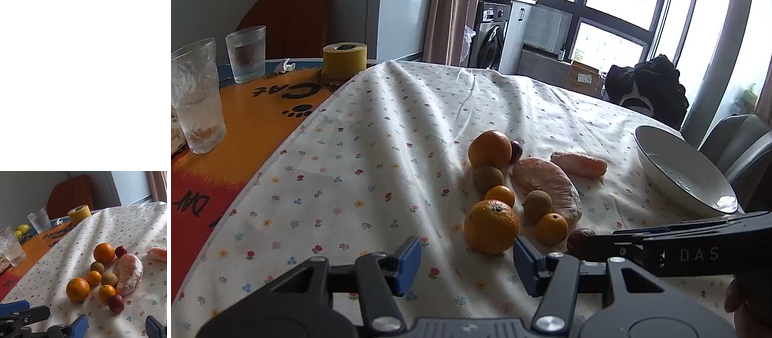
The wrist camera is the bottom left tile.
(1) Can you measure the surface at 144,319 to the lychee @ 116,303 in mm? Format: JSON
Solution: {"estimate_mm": 44}
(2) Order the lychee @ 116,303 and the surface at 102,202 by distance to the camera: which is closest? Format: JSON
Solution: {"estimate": "lychee @ 116,303"}
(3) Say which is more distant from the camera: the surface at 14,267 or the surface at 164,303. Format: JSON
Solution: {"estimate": "surface at 14,267"}
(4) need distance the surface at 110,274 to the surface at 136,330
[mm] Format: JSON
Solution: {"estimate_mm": 103}
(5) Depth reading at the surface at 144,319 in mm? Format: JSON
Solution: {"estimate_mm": 191}
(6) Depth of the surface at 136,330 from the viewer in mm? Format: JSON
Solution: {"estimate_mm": 181}
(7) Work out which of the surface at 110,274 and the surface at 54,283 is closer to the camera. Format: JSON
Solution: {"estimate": "surface at 110,274"}
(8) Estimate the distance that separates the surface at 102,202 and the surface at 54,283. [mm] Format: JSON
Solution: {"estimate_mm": 960}
